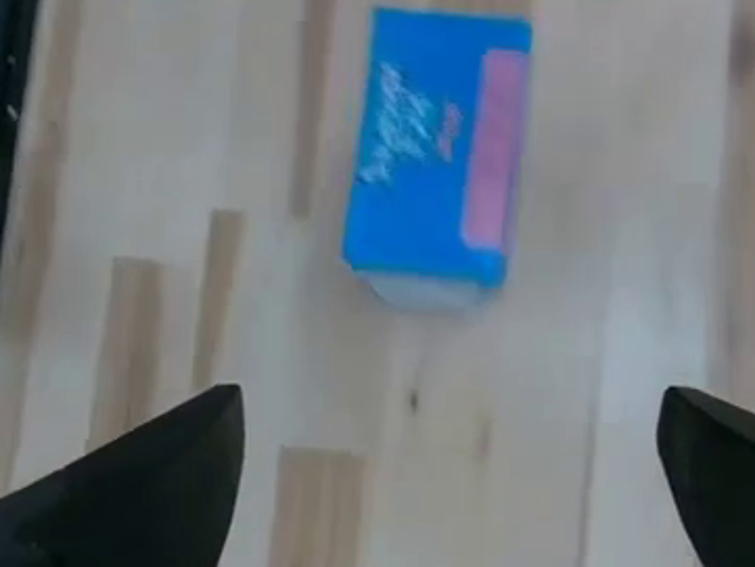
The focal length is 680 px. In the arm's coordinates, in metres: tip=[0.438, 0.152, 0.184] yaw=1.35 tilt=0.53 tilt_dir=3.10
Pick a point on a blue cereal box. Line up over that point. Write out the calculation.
Blue cereal box: at (448, 67)
Spot straight below the gripper: (458, 416)
Gap right in the picture ≈ 0.000 m
Gap up in the picture ≈ 0.093 m
Picture right, in the arm's axes = (cos(yaw), sin(yaw)) = (cos(1.35), sin(1.35)) = (0.219, 0.976)
Picture up, in the arm's axes = (-sin(yaw), cos(yaw)) = (-0.976, 0.219)
Move = gap right * picture right + gap up * picture up = 0.000 * (0.219, 0.976) + 0.093 * (-0.976, 0.219) = (-0.091, 0.020) m
Goal = tip + move = (0.438, 0.152) + (-0.091, 0.020) = (0.347, 0.172) m
Length of the move = sqrt((-0.091)^2 + 0.020^2) = 0.093 m
Lined up to begin with (within 0.02 m)? 0.093 >= 0.02, so no
